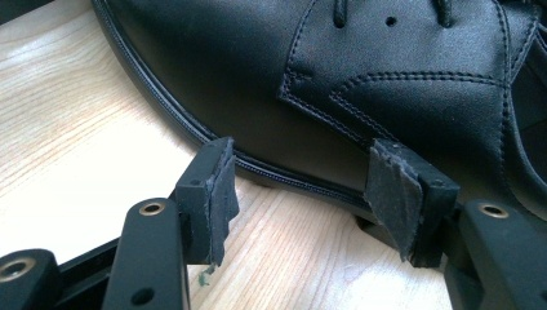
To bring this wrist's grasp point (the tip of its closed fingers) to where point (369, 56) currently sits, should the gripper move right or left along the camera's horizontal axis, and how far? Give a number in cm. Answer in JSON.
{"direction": "right", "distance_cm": 2.1}

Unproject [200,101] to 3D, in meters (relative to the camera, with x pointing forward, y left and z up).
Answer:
(0.126, 0.033, 0.024)

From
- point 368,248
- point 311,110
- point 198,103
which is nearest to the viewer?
point 311,110

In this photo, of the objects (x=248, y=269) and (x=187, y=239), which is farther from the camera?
(x=248, y=269)

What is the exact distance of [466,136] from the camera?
0.088 m

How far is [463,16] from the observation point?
0.085m

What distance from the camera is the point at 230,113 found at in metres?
0.116

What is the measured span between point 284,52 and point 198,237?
64 millimetres

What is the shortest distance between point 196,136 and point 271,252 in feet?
0.222

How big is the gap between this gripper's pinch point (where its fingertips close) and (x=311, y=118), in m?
0.020

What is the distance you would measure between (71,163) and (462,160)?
0.531ft

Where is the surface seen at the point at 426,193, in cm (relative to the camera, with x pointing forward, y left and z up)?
(7.0, -3.8, -1.0)

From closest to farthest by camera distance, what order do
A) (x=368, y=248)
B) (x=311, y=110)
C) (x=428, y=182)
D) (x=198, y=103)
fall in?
(x=428, y=182) < (x=311, y=110) < (x=198, y=103) < (x=368, y=248)

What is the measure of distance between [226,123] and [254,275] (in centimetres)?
7.2

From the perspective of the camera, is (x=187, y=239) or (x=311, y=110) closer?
(x=187, y=239)

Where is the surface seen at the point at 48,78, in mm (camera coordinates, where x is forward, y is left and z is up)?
(144, 117, 40)

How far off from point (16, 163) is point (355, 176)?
0.486 feet

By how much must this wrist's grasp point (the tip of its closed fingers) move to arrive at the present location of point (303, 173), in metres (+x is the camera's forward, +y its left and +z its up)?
(0.023, -0.005, -0.007)

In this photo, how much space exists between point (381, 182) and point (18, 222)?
0.144 m

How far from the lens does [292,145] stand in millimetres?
112

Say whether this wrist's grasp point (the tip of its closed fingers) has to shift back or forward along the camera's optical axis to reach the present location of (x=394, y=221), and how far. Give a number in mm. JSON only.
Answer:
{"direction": "back", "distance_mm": 27}

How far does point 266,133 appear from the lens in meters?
0.114

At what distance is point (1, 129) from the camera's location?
0.421 feet

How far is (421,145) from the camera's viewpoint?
0.306ft

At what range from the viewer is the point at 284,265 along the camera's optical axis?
0.137 m

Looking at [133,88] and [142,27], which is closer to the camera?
[142,27]

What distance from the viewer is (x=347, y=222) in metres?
0.156
